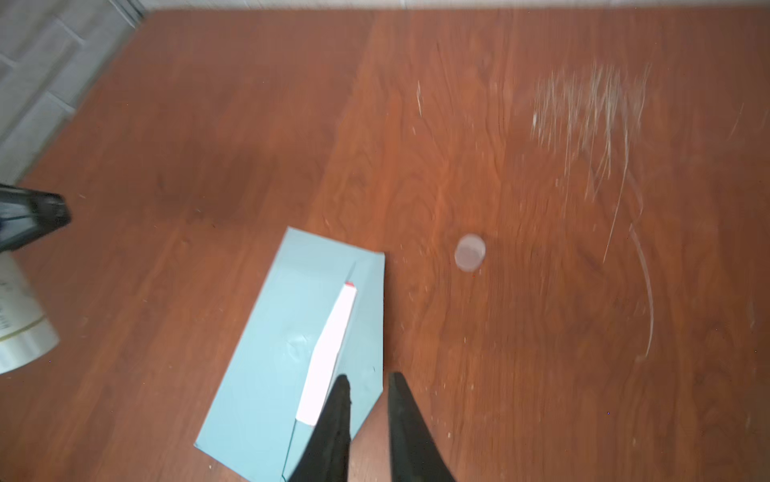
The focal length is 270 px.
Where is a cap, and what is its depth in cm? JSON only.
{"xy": [470, 252], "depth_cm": 28.0}
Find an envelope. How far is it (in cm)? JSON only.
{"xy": [271, 354], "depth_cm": 27.6}
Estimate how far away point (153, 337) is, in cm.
30.6
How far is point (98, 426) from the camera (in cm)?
28.1
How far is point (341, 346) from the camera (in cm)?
26.7
